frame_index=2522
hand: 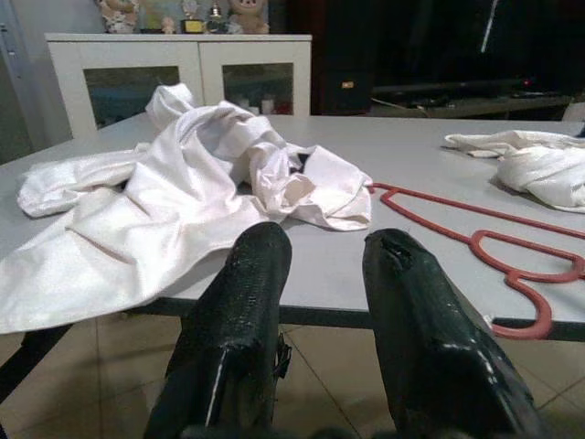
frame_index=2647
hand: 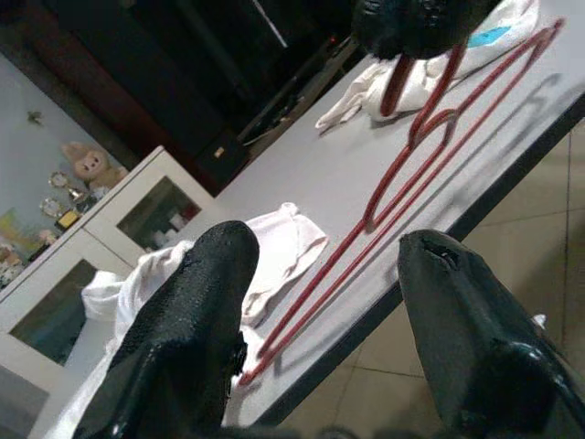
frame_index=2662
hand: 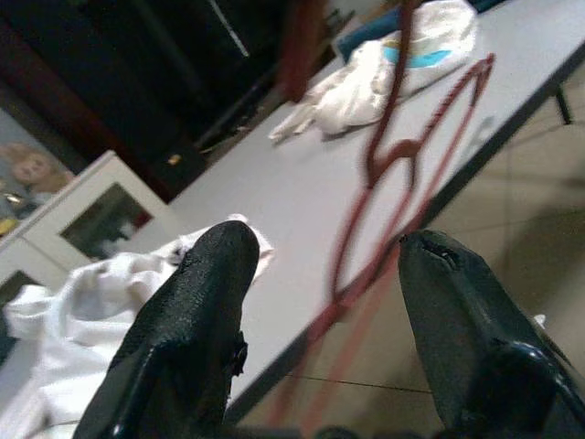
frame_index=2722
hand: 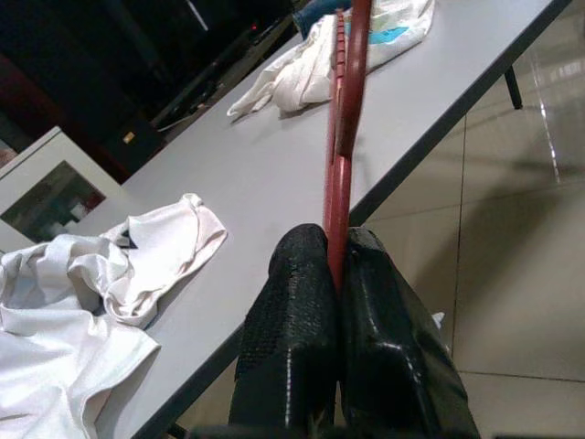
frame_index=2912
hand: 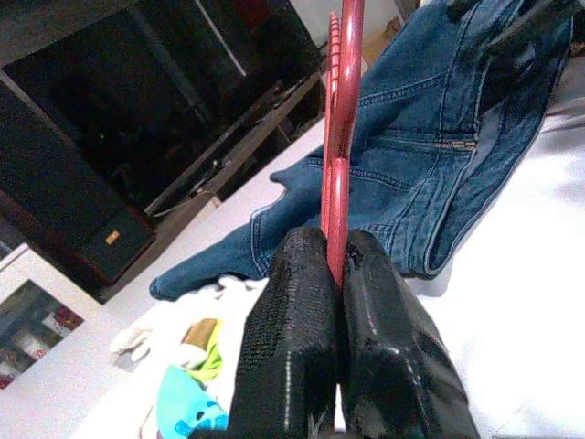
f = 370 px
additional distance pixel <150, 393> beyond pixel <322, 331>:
9.4 inches
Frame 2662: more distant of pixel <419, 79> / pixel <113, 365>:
pixel <419, 79>
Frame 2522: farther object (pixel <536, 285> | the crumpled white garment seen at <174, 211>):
the crumpled white garment seen at <174, 211>
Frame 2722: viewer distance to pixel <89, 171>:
48.0 inches
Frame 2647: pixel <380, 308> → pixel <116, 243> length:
42.6 inches
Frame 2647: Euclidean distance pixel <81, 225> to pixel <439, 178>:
42.7 inches
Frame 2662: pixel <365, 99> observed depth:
18.8 inches
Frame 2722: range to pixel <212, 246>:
14.2 inches
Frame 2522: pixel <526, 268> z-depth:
11.9 inches
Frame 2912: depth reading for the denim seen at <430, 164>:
14.5 inches
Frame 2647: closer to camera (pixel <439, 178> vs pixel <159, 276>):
pixel <439, 178>
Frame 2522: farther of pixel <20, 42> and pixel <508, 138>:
pixel <20, 42>
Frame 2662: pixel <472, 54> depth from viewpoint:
17.3 inches
